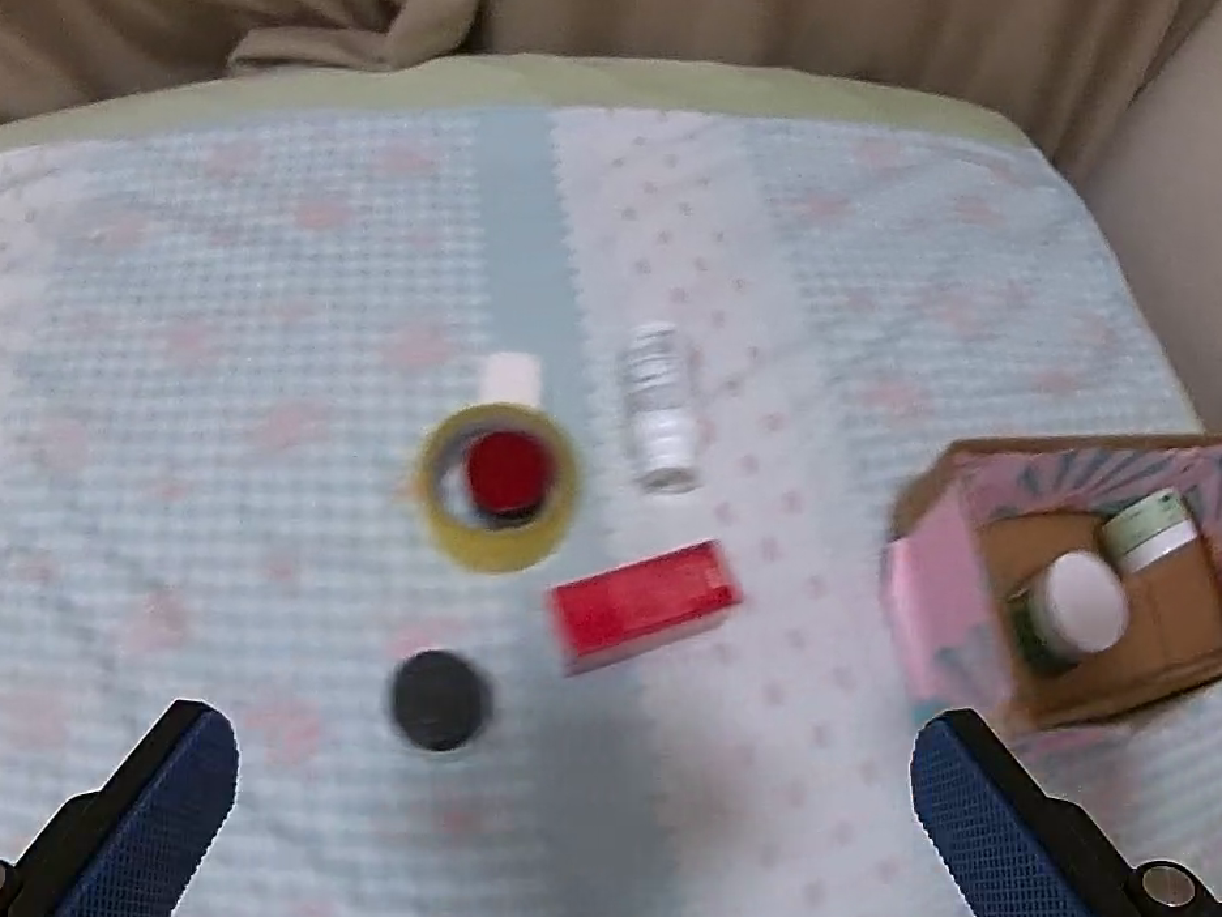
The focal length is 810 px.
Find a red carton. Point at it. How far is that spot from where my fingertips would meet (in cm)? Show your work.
Where the fingertips would meet: at (576, 695), depth ~ 13.1 cm
Red carton: at (644, 604), depth ~ 43.9 cm
Ahead = object depth - fingertip depth = 43.9 - 13.1 = 30.8 cm
Right of the fingertips ~ 3.7 cm
Down from the fingertips ~ 3.0 cm
Total distance = sqrt(ahead**2 + right**2 + down**2) = sqrt(30.8**2 + 3.7**2 + 3.0**2) = 31.2 cm
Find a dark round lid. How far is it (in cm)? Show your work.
Location: (438, 698)
Edge pixels: (389, 700), (492, 700)
Span in pixels = 492 - 389 = 103 px
Physical span ~ 5.3 cm
Distance = focal length * physical span / span in pixels = 810 * 5.3 / 103 = 41.7 cm
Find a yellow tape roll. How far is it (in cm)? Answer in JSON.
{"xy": [504, 491], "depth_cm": 46.6}
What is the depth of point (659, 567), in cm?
44.9
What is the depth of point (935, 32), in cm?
82.2
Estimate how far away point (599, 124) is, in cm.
67.0
